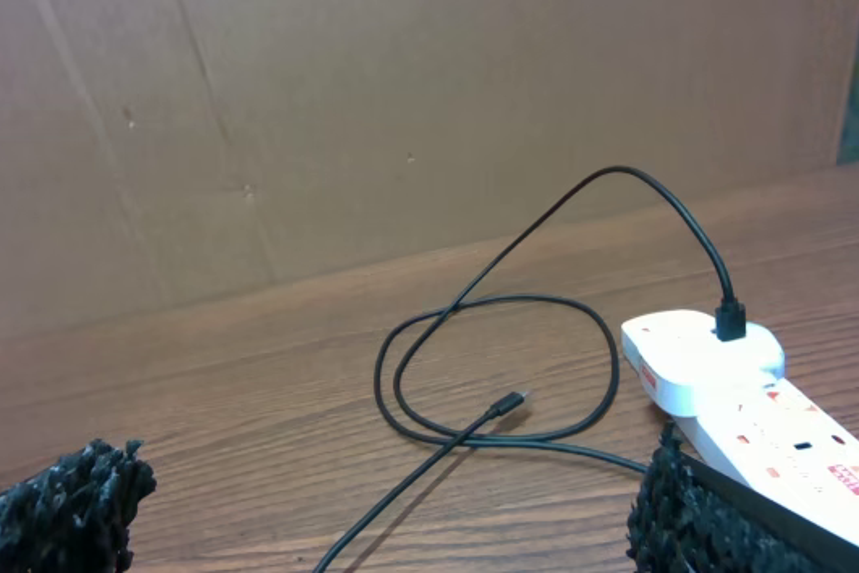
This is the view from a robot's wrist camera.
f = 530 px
### How far ahead of your fingertips is the connector at [732, 308], counting only the way the gripper faces? Give it in centimetres.
17.9 centimetres

### Gripper needs to go left or right to reach the connector at [732, 308]?
right

